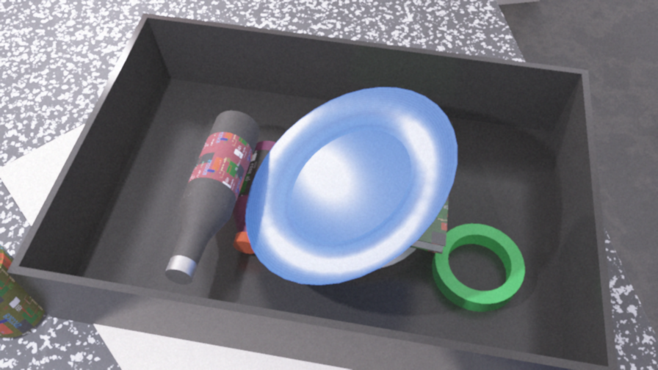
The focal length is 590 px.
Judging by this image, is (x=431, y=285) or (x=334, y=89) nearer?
(x=431, y=285)

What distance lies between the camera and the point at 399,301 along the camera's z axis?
2.335 feet

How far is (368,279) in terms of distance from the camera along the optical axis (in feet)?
2.386

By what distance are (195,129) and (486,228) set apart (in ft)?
1.399

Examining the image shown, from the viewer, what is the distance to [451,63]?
789 millimetres

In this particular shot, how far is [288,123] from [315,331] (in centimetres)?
36.6

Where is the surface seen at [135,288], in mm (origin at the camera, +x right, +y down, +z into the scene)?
(-192, 103, 591)

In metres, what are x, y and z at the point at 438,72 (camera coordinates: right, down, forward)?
(0.148, -0.153, 0.806)

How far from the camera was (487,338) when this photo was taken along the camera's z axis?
0.687m

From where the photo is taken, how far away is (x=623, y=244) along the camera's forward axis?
1449mm

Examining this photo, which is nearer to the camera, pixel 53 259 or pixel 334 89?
pixel 53 259

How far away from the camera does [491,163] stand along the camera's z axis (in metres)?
0.829

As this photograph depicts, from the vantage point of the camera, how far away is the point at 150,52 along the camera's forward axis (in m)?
0.845

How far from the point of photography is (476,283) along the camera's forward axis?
72.6 centimetres

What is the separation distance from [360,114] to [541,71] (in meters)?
0.251

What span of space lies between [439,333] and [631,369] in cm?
21.7

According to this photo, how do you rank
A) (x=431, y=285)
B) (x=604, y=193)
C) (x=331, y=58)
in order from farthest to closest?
1. (x=604, y=193)
2. (x=331, y=58)
3. (x=431, y=285)

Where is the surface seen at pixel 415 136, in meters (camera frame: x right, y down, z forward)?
(0.096, -0.054, 0.663)

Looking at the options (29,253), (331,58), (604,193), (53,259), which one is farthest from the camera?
(604,193)

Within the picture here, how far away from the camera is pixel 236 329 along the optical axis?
62.2 cm

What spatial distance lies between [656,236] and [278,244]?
1176mm

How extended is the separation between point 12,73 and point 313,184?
0.544 m
